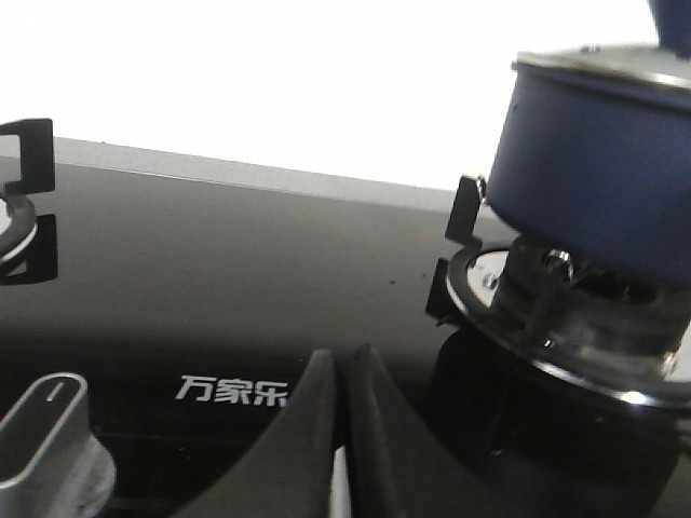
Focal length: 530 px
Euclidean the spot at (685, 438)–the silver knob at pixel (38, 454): 270mm.
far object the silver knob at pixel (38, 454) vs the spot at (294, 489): The silver knob at pixel (38, 454).
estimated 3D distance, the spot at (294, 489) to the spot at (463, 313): 277mm.
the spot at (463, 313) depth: 330mm.
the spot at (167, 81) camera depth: 518mm.
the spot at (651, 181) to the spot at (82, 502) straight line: 248mm.
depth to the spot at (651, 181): 240mm.
